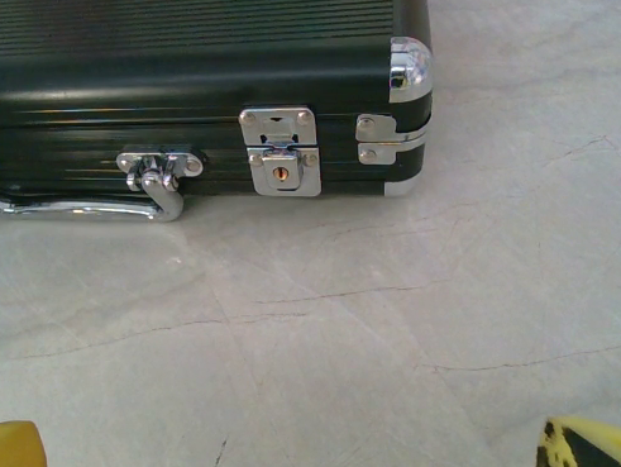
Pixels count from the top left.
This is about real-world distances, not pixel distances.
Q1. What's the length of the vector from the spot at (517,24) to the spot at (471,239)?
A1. 17.5cm

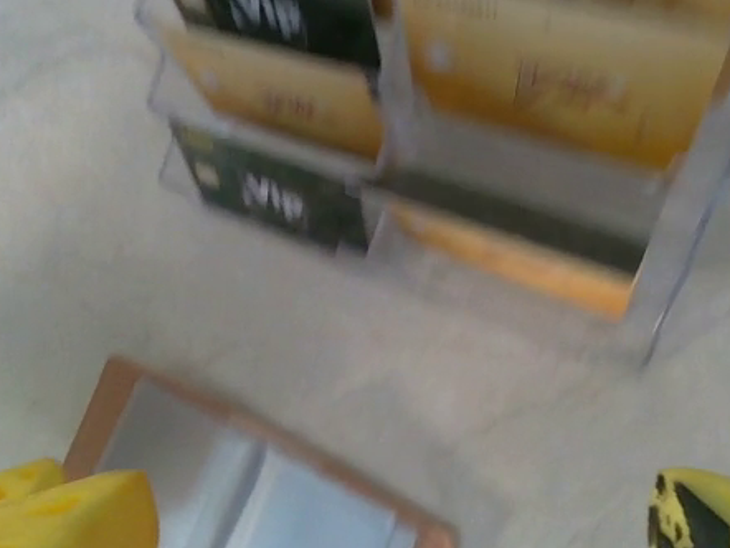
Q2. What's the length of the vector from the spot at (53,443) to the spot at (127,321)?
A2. 6.6cm

